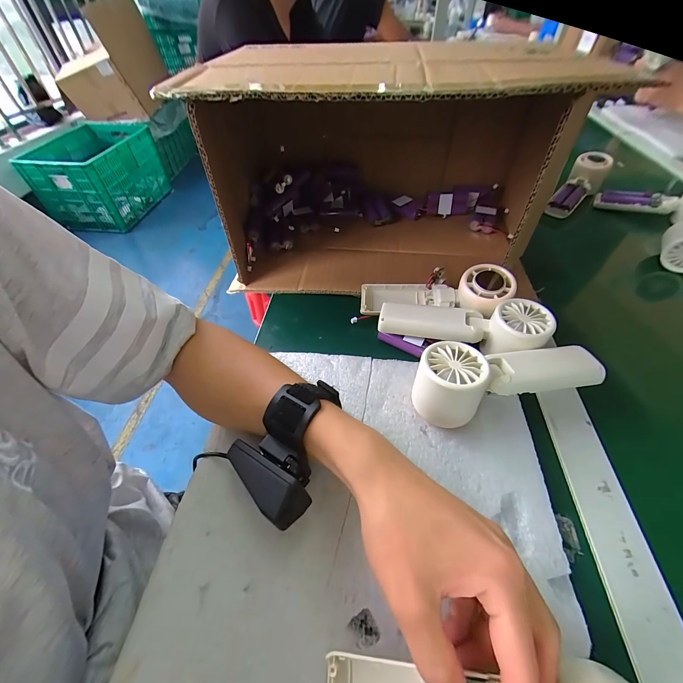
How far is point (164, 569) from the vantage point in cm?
21.2

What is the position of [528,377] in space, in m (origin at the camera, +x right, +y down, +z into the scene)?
(0.156, 0.030, 0.259)

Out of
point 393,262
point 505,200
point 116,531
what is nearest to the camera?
point 116,531

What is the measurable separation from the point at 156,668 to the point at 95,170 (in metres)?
2.277

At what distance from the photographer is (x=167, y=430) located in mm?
1079

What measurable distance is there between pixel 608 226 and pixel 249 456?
705mm

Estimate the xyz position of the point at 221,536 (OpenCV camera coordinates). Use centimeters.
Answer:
(-8.7, 14.1, 22.4)

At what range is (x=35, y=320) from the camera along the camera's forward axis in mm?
189

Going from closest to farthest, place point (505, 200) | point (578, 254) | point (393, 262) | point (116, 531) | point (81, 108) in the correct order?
point (116, 531) → point (393, 262) → point (505, 200) → point (578, 254) → point (81, 108)

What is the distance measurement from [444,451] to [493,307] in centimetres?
15.8

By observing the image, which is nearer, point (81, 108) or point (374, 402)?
point (374, 402)

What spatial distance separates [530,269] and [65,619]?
806 millimetres

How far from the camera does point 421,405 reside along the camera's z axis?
0.268 m

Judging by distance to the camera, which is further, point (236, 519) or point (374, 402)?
point (374, 402)

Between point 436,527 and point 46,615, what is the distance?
227 mm

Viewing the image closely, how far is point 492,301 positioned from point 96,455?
0.393m

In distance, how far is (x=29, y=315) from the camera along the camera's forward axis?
18.7 cm

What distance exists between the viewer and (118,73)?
6.069ft

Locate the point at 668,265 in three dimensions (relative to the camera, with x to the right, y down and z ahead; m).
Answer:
(0.455, -0.106, 0.431)

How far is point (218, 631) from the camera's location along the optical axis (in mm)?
191

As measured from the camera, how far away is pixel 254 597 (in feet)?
0.666

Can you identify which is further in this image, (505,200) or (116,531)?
(505,200)

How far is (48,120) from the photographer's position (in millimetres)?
1916
